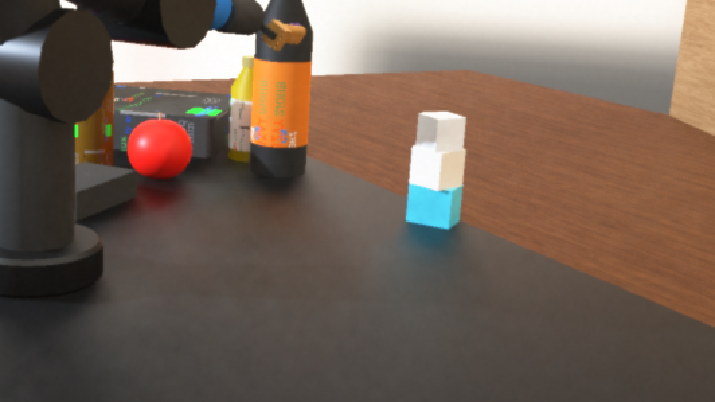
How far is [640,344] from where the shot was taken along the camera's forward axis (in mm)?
868

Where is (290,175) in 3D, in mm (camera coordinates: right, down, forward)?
(-87, -33, 1333)

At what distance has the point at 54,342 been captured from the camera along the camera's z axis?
2.536ft

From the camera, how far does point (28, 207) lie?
0.856 m

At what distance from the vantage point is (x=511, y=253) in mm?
1084

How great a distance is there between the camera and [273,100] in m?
1.302

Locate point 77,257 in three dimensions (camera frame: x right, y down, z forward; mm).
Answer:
(-243, 49, 868)

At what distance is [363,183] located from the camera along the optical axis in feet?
4.357

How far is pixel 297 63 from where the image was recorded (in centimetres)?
129.5

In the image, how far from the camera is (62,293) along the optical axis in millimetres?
865

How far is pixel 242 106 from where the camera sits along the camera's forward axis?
54.33 inches

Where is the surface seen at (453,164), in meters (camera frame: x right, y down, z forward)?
(0.106, -0.040, 1.149)
